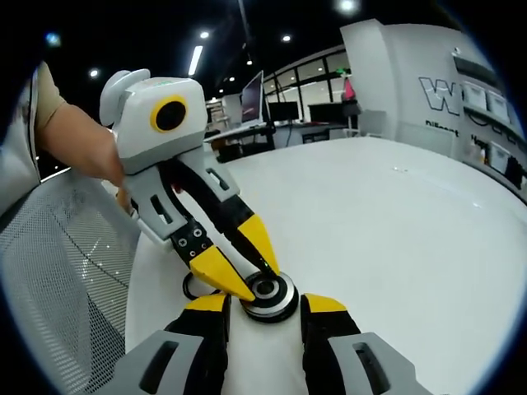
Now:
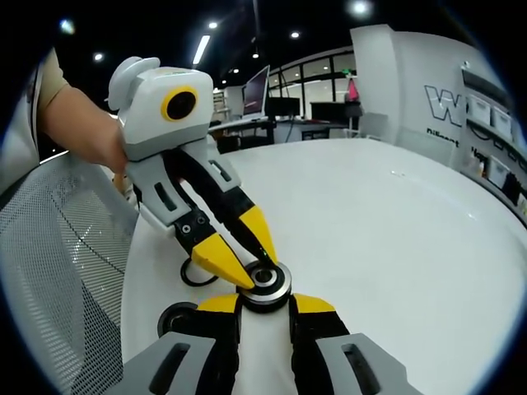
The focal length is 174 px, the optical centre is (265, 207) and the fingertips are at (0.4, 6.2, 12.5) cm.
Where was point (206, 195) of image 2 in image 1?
[205, 205]
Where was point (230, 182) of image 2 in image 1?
[228, 191]
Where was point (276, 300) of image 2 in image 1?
[280, 311]
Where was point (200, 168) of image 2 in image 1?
[197, 178]
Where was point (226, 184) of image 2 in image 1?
[223, 193]
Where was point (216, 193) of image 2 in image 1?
[214, 203]
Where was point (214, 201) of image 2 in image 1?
[213, 211]
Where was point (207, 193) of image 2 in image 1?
[206, 204]
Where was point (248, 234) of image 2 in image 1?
[247, 245]
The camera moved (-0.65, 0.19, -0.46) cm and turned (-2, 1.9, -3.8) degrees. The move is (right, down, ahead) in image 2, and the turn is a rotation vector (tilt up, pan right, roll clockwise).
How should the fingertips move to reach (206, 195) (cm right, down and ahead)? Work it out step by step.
Match in image 1: (205, 205)
Lens distortion: small
Corrected for the turn = (205, 205) rotated by (2, -1.9, 3.8) degrees = (199, 195)
Shift in x = 199 - 206 = -7 px, too small to triangulate
Estimated depth ≈ 14.3 cm
Right of the camera ≈ -5.1 cm
Down from the camera ≈ -1.1 cm
From the fingertips = (right, down, depth) - fingertips = (-5.1, -1.1, 14.3) - (0.4, 6.2, 12.5) = (-5.5, -7.3, 1.8) cm
Is that point where the fingertips would close? no
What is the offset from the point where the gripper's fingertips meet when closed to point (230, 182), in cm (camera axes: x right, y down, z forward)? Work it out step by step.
Match in image 1: (228, 191)
Lens distortion: small
Corrected for the turn = (228, 191) rotated by (2, -1.9, 3.8) degrees = (223, 182)
Shift in x = 223 - 230 = -7 px, too small to triangulate
Estimated depth ≈ 13.8 cm
Right of the camera = (x - centre x) · depth / focal length = (230 - 265) · 13.8 / 174 = -2.8 cm
Down from the camera = (y - centre y) · depth / focal length = (182 - 207) · 13.8 / 174 = -2.0 cm
From the fingertips = (right, down, depth) - fingertips = (-2.8, -2.0, 13.8) - (0.4, 6.2, 12.5) = (-3.2, -8.2, 1.3) cm
Is that point where the fingertips would close? no
